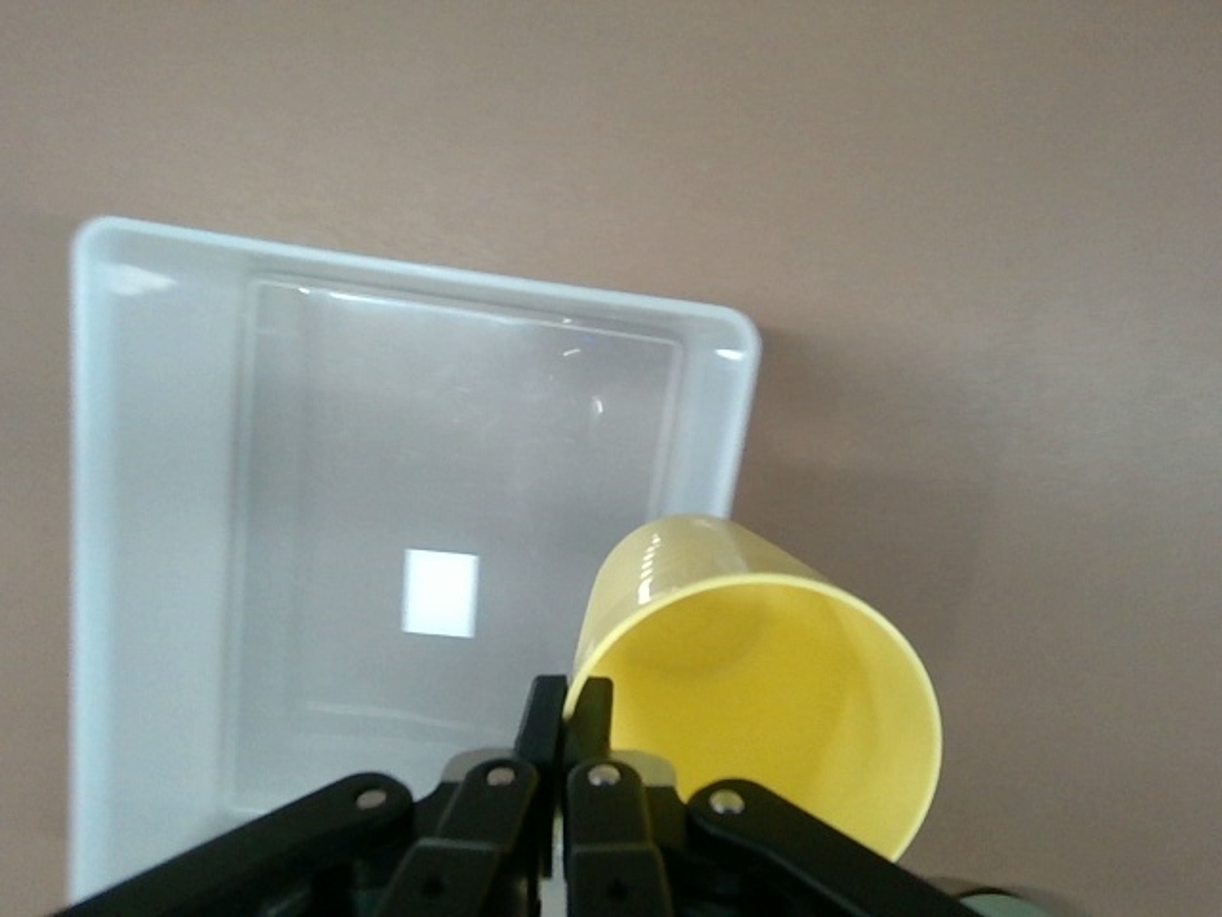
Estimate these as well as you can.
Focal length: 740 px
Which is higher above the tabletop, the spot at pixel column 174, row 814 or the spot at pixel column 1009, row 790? the spot at pixel column 174, row 814
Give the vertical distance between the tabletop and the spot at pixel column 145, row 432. 6 cm
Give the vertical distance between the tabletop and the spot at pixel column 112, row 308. 9 cm
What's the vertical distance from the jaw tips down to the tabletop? 22 cm
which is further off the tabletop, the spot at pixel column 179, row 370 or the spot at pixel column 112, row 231 the spot at pixel column 112, row 231
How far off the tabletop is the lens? 37 cm
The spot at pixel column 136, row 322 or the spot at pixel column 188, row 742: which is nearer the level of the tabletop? the spot at pixel column 188, row 742
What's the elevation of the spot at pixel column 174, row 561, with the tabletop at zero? 4 cm
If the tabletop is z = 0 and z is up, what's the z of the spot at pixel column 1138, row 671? 0 cm
